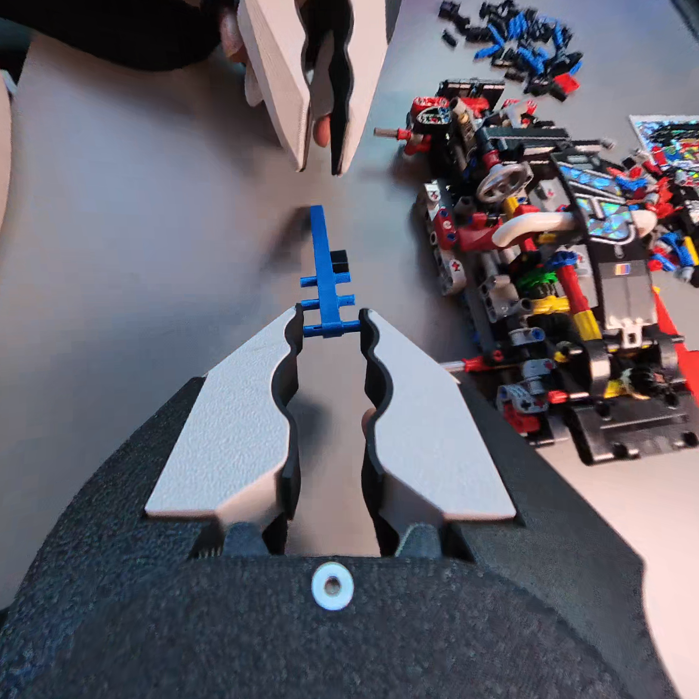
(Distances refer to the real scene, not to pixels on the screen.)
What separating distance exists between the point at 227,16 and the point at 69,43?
15.2 cm

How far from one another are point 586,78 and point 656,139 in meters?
0.079

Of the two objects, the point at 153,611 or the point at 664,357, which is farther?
the point at 664,357

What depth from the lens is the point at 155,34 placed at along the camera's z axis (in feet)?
0.715

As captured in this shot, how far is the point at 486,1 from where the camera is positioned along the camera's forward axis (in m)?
0.311

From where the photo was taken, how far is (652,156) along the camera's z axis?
0.923 ft

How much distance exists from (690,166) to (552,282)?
21.6 centimetres

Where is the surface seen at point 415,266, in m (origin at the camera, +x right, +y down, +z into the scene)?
(0.039, -0.050, 0.209)

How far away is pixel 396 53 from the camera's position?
10.78 inches

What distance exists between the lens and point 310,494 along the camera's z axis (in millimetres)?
157

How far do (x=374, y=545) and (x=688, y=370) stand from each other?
0.155 meters

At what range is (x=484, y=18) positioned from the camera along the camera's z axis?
0.311 m

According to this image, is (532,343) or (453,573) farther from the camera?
(532,343)

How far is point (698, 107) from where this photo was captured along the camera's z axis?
316 mm

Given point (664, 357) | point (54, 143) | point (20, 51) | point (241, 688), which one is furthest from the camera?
point (20, 51)

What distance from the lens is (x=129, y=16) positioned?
217 millimetres

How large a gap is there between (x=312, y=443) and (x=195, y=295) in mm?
97

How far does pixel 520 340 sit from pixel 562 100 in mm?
246

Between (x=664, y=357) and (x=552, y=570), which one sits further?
(x=664, y=357)

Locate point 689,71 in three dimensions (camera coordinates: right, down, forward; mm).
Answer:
(317, -261, 335)

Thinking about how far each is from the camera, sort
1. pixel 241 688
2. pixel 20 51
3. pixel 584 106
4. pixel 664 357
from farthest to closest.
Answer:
pixel 584 106, pixel 20 51, pixel 664 357, pixel 241 688

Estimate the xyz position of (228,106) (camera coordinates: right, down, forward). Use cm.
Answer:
(-8.2, -16.3, 22.6)

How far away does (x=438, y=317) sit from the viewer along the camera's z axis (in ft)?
0.654
